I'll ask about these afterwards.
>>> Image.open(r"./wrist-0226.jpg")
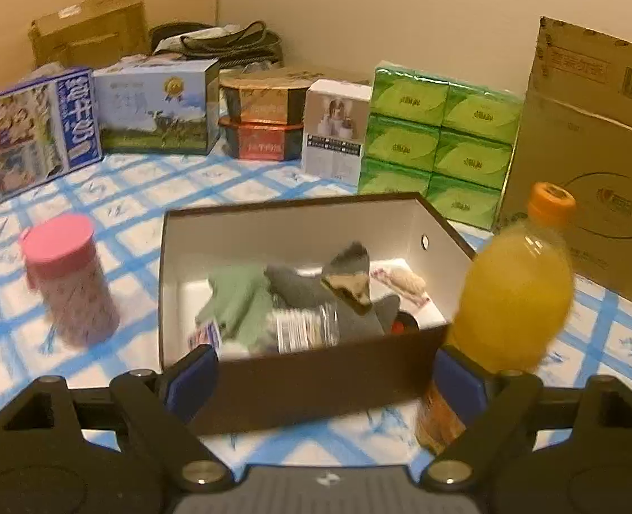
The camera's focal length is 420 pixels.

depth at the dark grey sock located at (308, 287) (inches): 18.9
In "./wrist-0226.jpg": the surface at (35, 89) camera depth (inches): 26.4
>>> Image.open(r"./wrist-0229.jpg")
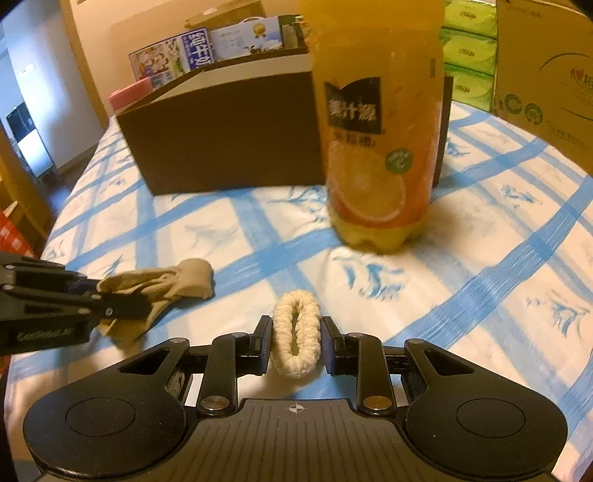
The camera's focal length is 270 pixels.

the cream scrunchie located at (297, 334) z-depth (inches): 5.4
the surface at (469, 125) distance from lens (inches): 14.0
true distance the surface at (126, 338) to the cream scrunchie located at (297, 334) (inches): 5.5
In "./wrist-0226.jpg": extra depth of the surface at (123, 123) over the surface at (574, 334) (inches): 13.8
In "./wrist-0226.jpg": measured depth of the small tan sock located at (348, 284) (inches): 18.9
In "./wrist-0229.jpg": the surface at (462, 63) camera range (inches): 14.9
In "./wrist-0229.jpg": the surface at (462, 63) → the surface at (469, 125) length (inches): 7.0
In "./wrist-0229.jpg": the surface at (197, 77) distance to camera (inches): 15.0
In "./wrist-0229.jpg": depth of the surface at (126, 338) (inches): 7.0
